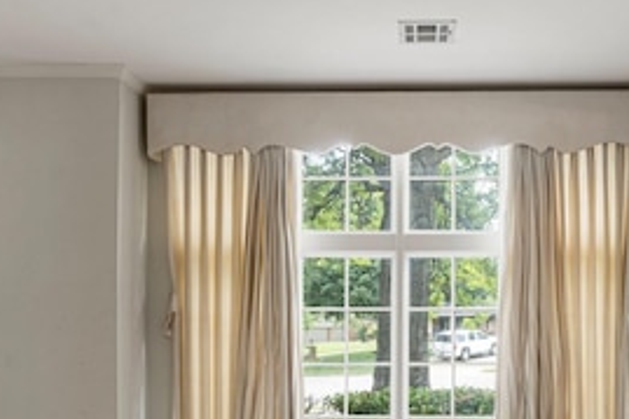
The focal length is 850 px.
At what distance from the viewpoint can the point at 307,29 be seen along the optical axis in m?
4.11

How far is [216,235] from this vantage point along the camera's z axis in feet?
16.9

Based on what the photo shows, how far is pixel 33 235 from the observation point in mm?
4817

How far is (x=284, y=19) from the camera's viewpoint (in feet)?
13.1

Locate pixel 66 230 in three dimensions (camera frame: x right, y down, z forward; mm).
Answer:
(-1337, 132, 4808)

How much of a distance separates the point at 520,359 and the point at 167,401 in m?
2.14

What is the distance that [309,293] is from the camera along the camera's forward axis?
209 inches

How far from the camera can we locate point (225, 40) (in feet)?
14.2

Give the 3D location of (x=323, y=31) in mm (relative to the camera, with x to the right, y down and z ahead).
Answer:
(55, -815, 4140)

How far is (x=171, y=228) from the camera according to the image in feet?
16.9

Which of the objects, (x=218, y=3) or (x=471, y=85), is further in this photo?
(x=471, y=85)

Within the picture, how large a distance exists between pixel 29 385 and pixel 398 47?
267cm

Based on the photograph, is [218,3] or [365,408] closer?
[218,3]

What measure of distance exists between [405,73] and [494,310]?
1.51 m

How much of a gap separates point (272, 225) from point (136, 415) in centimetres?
136

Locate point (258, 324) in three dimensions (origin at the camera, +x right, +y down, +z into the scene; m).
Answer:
(-0.32, 0.67, 4.97)

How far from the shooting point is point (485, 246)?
519cm

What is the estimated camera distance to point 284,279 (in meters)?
5.02

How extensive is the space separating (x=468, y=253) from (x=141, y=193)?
2.00 m

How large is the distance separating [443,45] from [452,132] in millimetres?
811

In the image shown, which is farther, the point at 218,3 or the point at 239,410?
the point at 239,410
